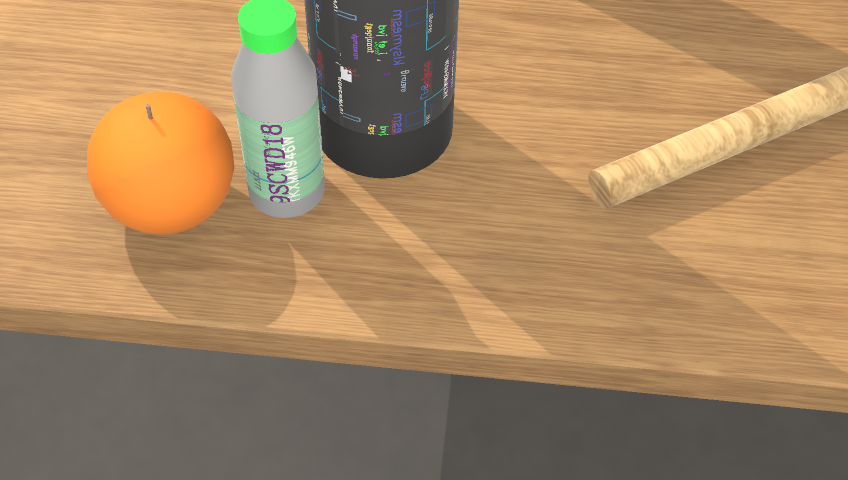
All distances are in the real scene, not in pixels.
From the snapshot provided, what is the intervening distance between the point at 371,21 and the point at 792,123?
0.286 meters

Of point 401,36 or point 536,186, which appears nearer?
point 401,36

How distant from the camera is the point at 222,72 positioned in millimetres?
829

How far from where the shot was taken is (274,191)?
0.737 metres

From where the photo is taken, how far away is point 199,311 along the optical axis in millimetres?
716

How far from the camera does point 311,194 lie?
29.55 inches

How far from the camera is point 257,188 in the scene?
0.742 meters

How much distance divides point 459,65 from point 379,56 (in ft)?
0.499

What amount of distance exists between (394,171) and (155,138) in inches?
6.01

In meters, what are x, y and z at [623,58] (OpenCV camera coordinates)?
(0.134, -0.122, 0.843)

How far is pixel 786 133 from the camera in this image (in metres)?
0.793

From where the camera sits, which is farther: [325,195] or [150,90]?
[150,90]

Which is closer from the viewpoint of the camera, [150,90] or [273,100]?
[273,100]

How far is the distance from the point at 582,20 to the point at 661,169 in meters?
0.157

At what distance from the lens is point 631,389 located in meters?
0.718

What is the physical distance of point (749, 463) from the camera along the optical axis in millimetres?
1432

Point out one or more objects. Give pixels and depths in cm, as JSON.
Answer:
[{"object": "bottle", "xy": [277, 111], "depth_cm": 68.3}]

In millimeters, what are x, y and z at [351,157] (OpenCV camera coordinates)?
(-44, -50, 768)
